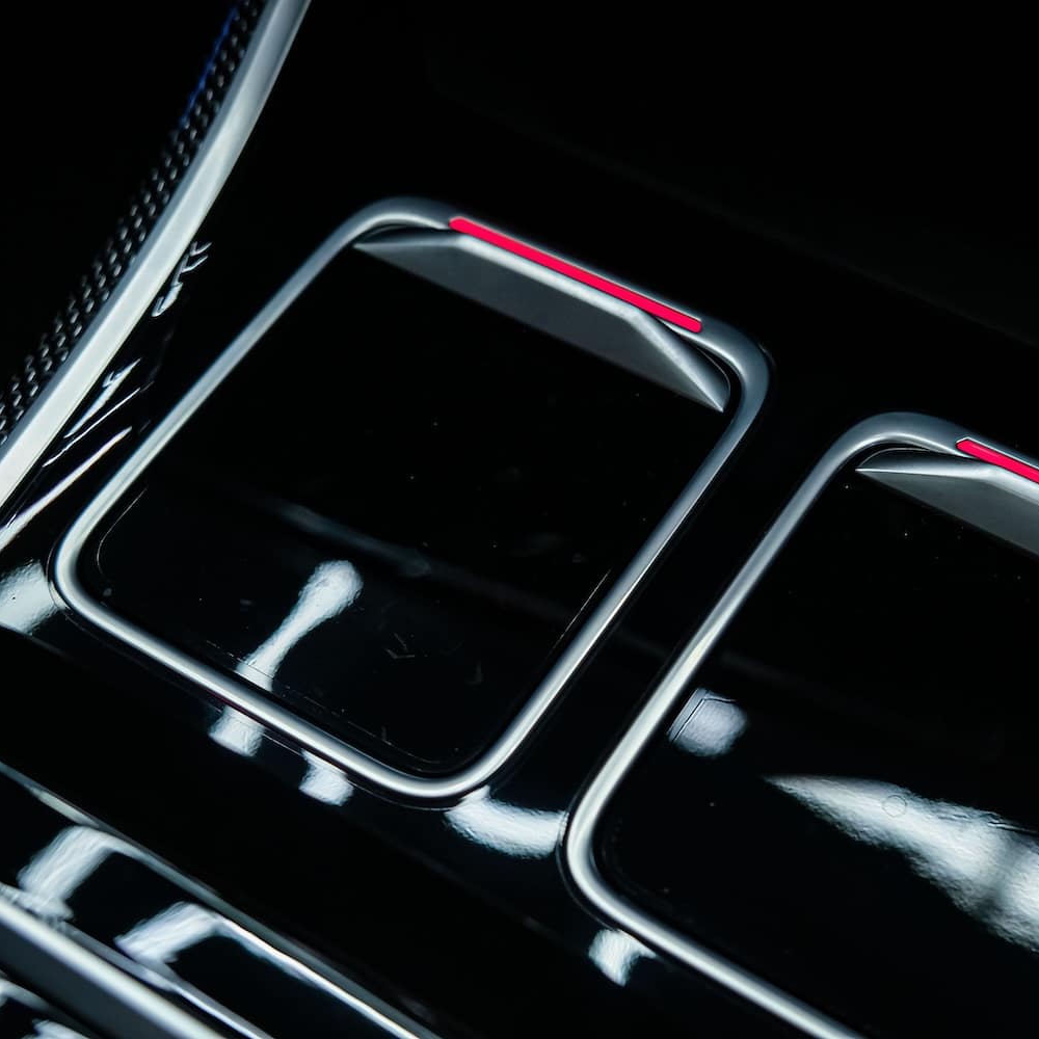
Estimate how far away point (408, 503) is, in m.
0.319
